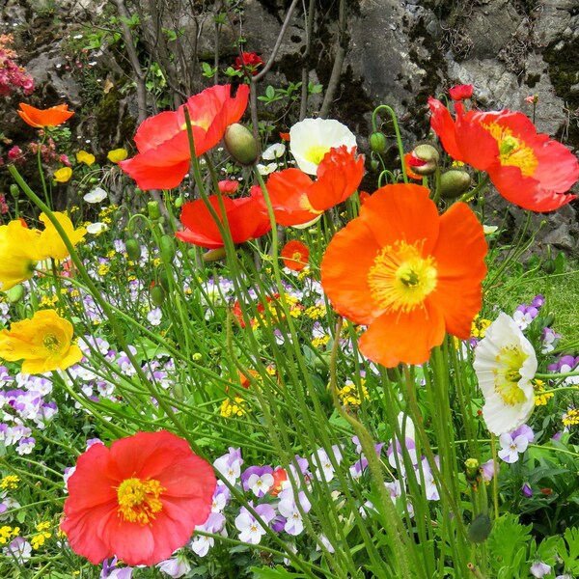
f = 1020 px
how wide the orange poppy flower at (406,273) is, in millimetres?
Around 90 millimetres, I'd say.
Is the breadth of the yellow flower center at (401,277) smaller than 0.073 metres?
Yes.
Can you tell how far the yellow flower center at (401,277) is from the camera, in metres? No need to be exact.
About 0.50 metres from the camera.
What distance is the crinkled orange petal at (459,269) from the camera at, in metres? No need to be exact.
Roughly 0.49 metres from the viewpoint.
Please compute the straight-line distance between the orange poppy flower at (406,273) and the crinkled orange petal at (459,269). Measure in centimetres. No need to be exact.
About 3 centimetres, straight-line.
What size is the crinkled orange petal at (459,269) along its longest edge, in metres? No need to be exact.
About 0.06 metres, I think.
